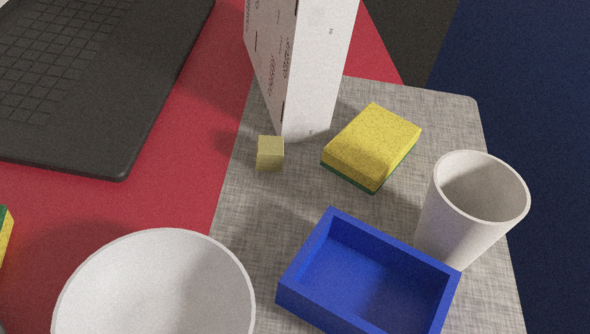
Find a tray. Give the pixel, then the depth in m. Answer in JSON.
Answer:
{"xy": [365, 282], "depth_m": 0.420}

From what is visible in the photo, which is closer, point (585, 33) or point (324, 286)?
point (324, 286)

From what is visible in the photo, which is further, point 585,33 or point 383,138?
point 585,33

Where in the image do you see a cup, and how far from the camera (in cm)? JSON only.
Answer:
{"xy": [475, 196], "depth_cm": 44.0}

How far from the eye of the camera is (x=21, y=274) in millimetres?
391

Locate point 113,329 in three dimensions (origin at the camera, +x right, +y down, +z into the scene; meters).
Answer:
(-0.137, 0.123, 0.366)

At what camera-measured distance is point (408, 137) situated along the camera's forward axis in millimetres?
518

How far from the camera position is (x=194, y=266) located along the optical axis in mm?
398

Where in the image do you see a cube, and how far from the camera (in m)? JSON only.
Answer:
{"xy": [269, 153], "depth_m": 0.476}

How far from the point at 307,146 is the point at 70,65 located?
0.287 meters

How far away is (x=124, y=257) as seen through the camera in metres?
0.387

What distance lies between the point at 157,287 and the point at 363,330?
0.168 m

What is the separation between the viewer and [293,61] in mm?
443

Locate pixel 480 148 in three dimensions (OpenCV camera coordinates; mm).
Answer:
(213, -21, 558)

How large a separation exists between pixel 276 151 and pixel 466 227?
0.194 meters

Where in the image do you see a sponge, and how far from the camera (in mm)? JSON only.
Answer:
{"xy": [370, 147], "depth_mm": 500}

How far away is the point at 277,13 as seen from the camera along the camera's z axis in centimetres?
46.6

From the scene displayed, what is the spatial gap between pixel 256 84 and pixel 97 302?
31.5 centimetres

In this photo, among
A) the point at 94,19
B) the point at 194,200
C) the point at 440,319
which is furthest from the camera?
the point at 94,19

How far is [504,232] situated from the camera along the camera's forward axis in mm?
383

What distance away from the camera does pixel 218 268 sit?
15.43 inches
